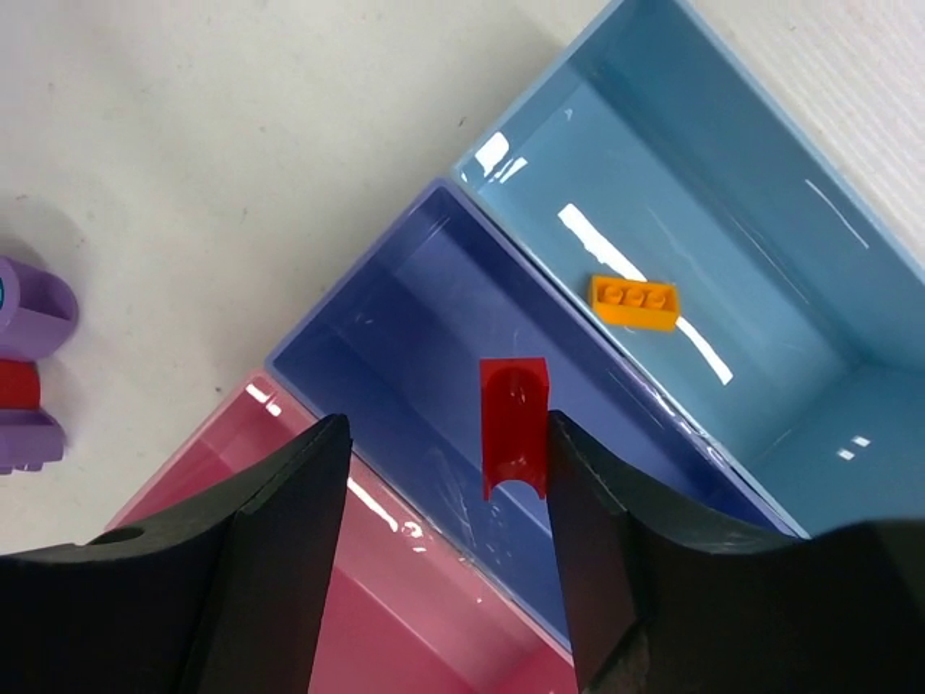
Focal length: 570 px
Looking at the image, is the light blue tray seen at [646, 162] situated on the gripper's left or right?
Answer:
right
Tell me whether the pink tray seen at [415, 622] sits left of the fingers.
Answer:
yes
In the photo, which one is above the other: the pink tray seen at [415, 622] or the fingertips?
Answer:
the fingertips
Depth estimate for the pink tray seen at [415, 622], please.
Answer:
0.25 metres
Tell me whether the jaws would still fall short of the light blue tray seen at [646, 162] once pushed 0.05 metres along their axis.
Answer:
yes
